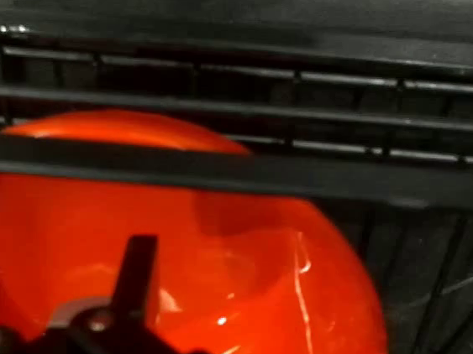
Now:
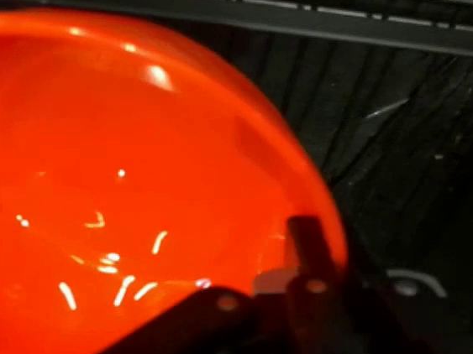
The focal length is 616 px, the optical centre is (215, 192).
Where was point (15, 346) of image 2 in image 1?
out of view
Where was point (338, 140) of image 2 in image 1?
[433, 308]
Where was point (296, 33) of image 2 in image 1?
[345, 196]
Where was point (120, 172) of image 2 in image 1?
out of view
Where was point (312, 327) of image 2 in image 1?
on the gripper
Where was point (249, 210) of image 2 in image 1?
out of view
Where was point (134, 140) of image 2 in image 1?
hidden
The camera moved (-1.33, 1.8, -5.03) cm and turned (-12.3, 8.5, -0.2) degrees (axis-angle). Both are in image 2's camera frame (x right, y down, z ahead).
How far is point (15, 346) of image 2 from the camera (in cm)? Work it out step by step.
In image 1: out of view, so can't triangulate
Estimated depth ≈ 18.9 cm
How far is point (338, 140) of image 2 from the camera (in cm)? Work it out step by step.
In image 1: (433, 308)
Lens distortion: small
With the camera's turn undone = (433, 308) rotated by (12.3, -8.5, 0.2) degrees = (331, 173)
Disparity in y = 173 − 140 = 33 px
Pixels from centre = 173 − 192 = -19 px
Depth = (focal length × move down − pixels from centre × move ahead) ÷ disparity = (616 × 1.8 − (-19) × (-5.03)) ÷ 33 = (1108.8 − 95.57) ÷ 33 = 1013.23 ÷ 33 = 30.7 cm
